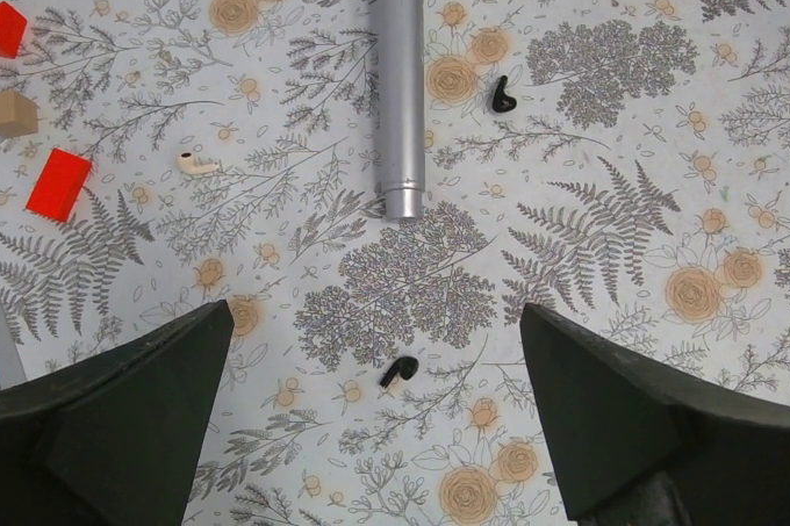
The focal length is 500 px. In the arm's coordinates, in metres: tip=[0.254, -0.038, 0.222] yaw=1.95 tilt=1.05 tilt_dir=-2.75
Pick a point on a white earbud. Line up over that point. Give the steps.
White earbud: pixel (187, 160)
Where the gripper would land: (384, 331)
Error right in the picture ≈ -0.148 m
Error up in the picture ≈ 0.126 m
Picture right, in the arm's axes = (cos(yaw), sin(yaw)) = (cos(1.95), sin(1.95)) = (-0.370, 0.929)
Picture up, in the arm's axes = (-sin(yaw), cos(yaw)) = (-0.929, -0.370)
Move = error right × picture right + error up × picture up = -0.148 × (-0.370, 0.929) + 0.126 × (-0.929, -0.370) = (-0.062, -0.184) m
New position = tip + move = (0.254, -0.038) + (-0.062, -0.184) = (0.192, -0.222) m
Length of the move = √((-0.062)² + (-0.184)²) = 0.194 m
Lined up to begin with (within 0.02 m)? 0.194 ≥ 0.02, so no
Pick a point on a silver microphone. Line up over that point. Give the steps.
Silver microphone: pixel (403, 91)
Where the gripper would land: (384, 331)
Error right in the picture ≈ 0.014 m
Error up in the picture ≈ 0.167 m
Picture right, in the arm's axes = (cos(yaw), sin(yaw)) = (cos(1.95), sin(1.95)) = (-0.370, 0.929)
Picture up, in the arm's axes = (-sin(yaw), cos(yaw)) = (-0.929, -0.370)
Move = error right × picture right + error up × picture up = 0.014 × (-0.370, 0.929) + 0.167 × (-0.929, -0.370) = (-0.160, -0.049) m
New position = tip + move = (0.254, -0.038) + (-0.160, -0.049) = (0.094, -0.087) m
Length of the move = √((-0.160)² + (-0.049)²) = 0.167 m
Lined up to begin with (within 0.02 m)? 0.167 ≥ 0.02, so no
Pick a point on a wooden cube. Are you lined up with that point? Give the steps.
Wooden cube: pixel (9, 119)
Where the gripper would land: (384, 331)
Error right in the picture ≈ -0.275 m
Error up in the picture ≈ 0.152 m
Picture right, in the arm's axes = (cos(yaw), sin(yaw)) = (cos(1.95), sin(1.95)) = (-0.370, 0.929)
Picture up, in the arm's axes = (-sin(yaw), cos(yaw)) = (-0.929, -0.370)
Move = error right × picture right + error up × picture up = -0.275 × (-0.370, 0.929) + 0.152 × (-0.929, -0.370) = (-0.039, -0.312) m
New position = tip + move = (0.254, -0.038) + (-0.039, -0.312) = (0.215, -0.350) m
Length of the move = √((-0.039)² + (-0.312)²) = 0.314 m
Lined up (within 0.02 m)? 0.314 ≥ 0.02, so no
